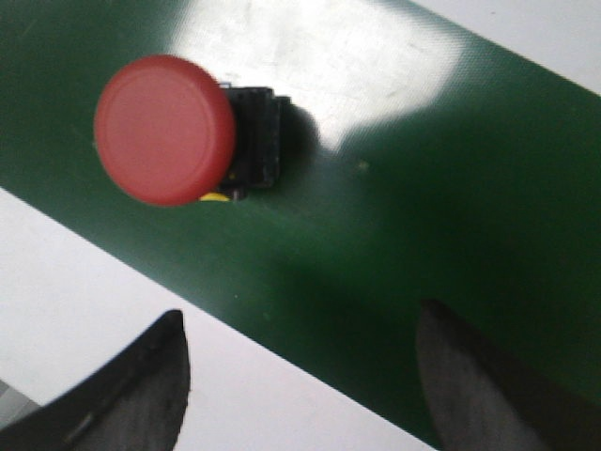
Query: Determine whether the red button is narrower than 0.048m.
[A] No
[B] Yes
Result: [B]
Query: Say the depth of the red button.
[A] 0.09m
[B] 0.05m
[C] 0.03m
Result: [A]
